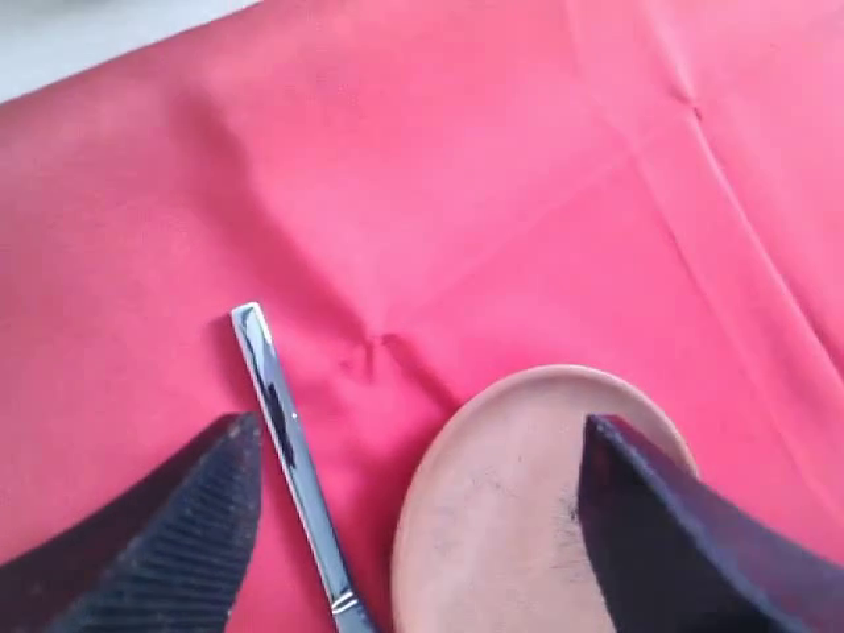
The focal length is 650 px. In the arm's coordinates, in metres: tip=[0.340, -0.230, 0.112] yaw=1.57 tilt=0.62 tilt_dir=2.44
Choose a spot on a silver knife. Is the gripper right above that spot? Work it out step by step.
Silver knife: pixel (350, 613)
Spot straight below the gripper: (277, 408)
Gap right in the image ≈ 0.028 m
Gap up in the image ≈ -0.073 m
Image right, in the arm's axes = (cos(yaw), sin(yaw)) = (cos(1.57), sin(1.57)) = (0.001, 1.000)
Image up, in the arm's axes = (-sin(yaw), cos(yaw)) = (-1.000, 0.001)
Move = gap right × image right + gap up × image up = 0.028 × (0.001, 1.000) + (-0.073) × (-1.000, 0.001) = (0.073, 0.028) m
Goal = tip + move = (0.340, -0.230) + (0.073, 0.028) = (0.413, -0.202) m
Length of the move = √(0.073² + 0.028²) = 0.078 m
Lined up (within 0.02 m)? 0.078 ≥ 0.02, so no
